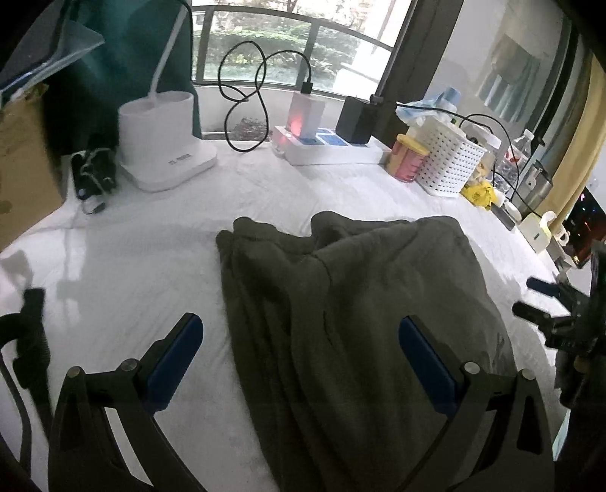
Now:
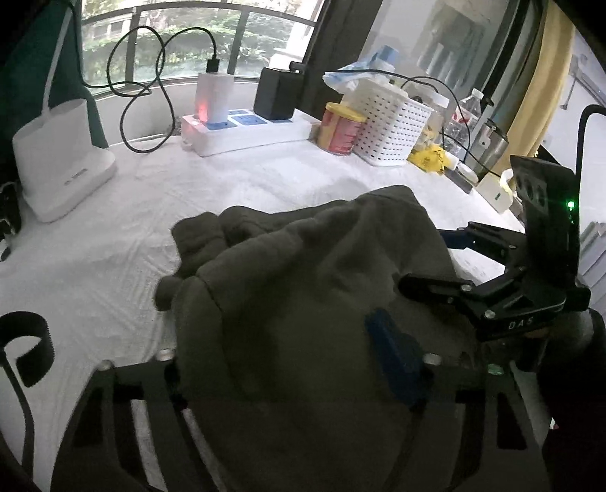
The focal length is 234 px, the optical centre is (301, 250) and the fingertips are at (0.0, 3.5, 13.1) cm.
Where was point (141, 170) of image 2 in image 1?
[241, 166]
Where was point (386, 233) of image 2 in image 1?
[438, 250]
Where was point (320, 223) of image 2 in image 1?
[393, 233]
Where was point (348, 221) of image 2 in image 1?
[411, 236]
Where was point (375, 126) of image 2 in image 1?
[436, 160]
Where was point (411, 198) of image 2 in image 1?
[458, 227]
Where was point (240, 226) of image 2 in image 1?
[331, 227]
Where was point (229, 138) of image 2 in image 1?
[316, 153]
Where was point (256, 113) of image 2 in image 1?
[338, 135]
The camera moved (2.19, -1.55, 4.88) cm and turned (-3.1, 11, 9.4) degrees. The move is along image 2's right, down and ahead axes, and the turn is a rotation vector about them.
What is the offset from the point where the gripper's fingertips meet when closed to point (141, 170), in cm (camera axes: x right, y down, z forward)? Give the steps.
Match in image 1: (241, 166)
Lens distortion: too large to triangulate
Estimated depth ~ 17.2 cm
Right of the camera ~ -15.0 cm
Down from the camera ~ -7.5 cm
From the fingertips = (right, down, depth) - fingertips = (-15.0, -7.5, 17.2) - (0.0, 3.5, 13.1) = (-15.0, -11.0, 4.1) cm
Between the fingers? no
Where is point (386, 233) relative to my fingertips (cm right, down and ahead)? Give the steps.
Match in image 1: (438, 250)
Lens distortion: too large to triangulate
Estimated depth ~ 16.1 cm
Right of the camera ~ 6.2 cm
Down from the camera ~ -1.2 cm
From the fingertips = (right, down, depth) - fingertips = (6.2, -1.2, 16.1) - (0.0, 3.5, 13.1) = (6.2, -4.7, 3.0) cm
Between the fingers? no
